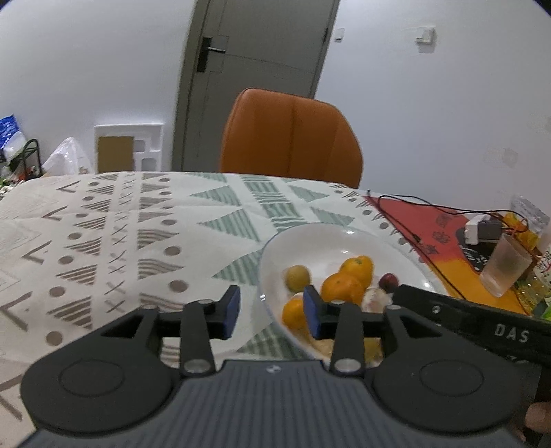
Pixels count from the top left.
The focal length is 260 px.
[request] Is the spot at 329,46 less than 9 ft from the camera?
[reply] yes
[request] Depth of the spot at 217,125 from the viewer?
[reply] around 4.9 ft
[request] Range to the spot at 124,309?
[reply] around 0.6 ft
[request] Would the spot at 356,72 be more than 8 ft from the camera in this shot?
[reply] no
[request] Compute the depth of the spot at 114,128 in camera coordinates.
[reply] around 4.1 ft
[request] Tell me which of the spot at 411,296 and the spot at 177,164 sits nearer to the lens.
[reply] the spot at 411,296
